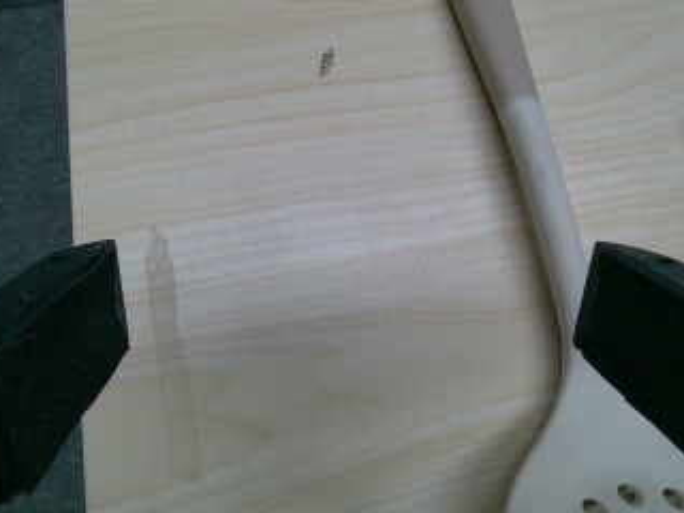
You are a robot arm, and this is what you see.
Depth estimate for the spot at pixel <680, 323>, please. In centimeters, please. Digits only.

7.3

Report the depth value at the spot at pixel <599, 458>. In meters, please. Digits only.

0.149

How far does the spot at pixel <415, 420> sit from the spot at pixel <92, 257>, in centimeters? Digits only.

11.7

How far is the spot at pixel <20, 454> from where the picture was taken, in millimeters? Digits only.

59

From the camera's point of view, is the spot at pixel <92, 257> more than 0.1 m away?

no

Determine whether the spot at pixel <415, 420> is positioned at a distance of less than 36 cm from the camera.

yes

